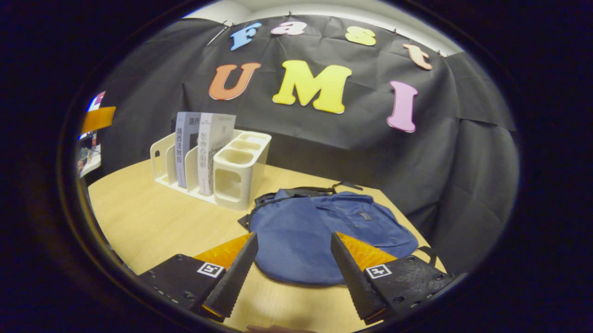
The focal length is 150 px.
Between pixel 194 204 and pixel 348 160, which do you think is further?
pixel 348 160

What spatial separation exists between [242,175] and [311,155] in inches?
18.14

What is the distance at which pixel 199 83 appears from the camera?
577 millimetres

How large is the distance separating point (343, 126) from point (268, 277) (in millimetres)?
706

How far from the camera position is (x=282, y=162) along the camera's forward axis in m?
0.783

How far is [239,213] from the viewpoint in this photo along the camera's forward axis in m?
0.371

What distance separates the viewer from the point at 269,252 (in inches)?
8.90

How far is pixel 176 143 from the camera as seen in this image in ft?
1.058

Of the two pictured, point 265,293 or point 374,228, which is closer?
point 265,293

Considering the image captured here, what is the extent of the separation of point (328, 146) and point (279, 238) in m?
0.565

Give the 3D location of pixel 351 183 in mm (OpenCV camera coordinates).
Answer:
(297, 20, 744)

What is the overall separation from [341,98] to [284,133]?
1.143 ft

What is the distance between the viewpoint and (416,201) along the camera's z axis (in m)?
0.663

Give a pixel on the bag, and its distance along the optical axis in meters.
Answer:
(324, 233), 0.291 meters

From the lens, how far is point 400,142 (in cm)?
59.8

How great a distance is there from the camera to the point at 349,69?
53.9 cm

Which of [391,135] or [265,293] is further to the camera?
[391,135]

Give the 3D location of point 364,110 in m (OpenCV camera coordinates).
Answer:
(0.335, -0.376, 0.597)

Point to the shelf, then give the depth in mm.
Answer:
(236, 171), 335 mm
